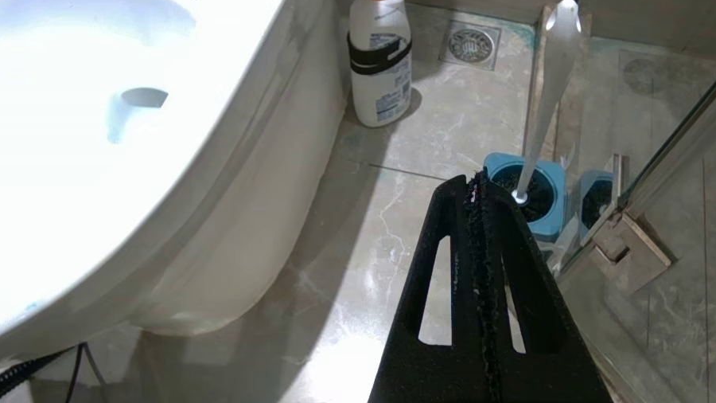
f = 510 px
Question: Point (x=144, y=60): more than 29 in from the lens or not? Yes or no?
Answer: no

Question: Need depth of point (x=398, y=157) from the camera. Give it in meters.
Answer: 0.786

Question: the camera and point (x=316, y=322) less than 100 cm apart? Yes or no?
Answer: yes

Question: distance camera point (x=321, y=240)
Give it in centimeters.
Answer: 73.1

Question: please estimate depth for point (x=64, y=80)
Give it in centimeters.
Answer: 58.0

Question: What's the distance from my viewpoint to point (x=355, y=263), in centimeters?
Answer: 71.5

